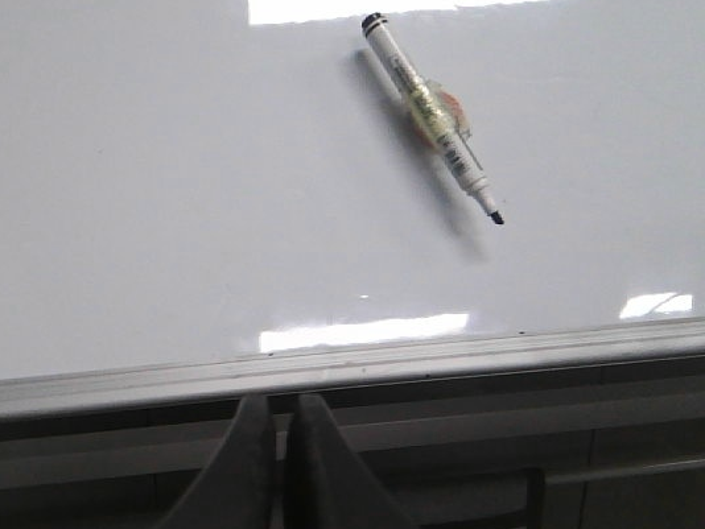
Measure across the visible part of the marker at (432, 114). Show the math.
Actual span ≈ 13.6 cm
Edges: (372, 15), (499, 223)
Apparent span = √((499 - 372)² + (223 - 15)²) = 244 px
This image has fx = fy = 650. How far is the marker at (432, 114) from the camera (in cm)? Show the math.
Depth = focal length · actual span / apparent span = 650 · 13.6 / 244 = 36.2 cm
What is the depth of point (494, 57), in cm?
38.8
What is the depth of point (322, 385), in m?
0.338
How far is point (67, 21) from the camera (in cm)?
37.1
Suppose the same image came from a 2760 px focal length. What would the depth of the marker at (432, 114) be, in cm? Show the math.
Depth = focal length · actual span / apparent span = 2760 · 13.6 / 244 = 153.8 cm
